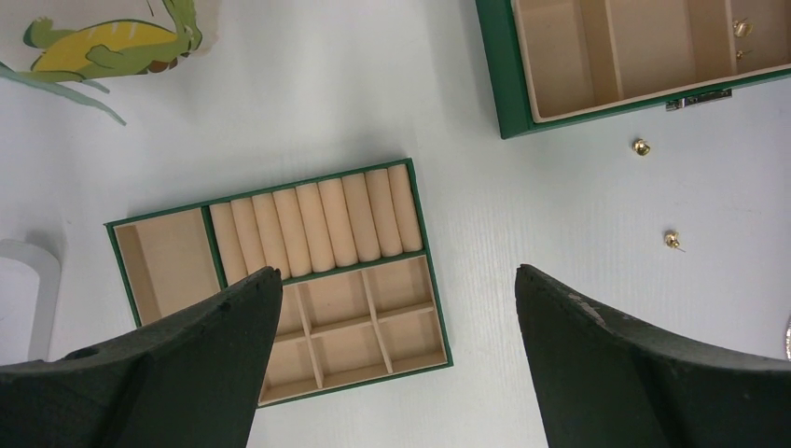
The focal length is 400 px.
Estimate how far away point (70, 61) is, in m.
0.138
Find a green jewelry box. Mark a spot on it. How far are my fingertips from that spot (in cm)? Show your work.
Where the fingertips would meet: at (396, 275), depth ≈ 14.9 cm
Green jewelry box: at (330, 228), depth ≈ 28.5 cm
Forward = object depth − fingertip depth = 28.5 − 14.9 = 13.6 cm
Right of the fingertips ≈ -4.8 cm
Down from the fingertips ≈ -1.7 cm
Total distance = √(forward² + right² + down²) = √(13.6² + (-4.8)² + (-1.7)²) = 14.5 cm
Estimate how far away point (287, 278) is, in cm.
28.7
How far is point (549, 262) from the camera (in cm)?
31.4
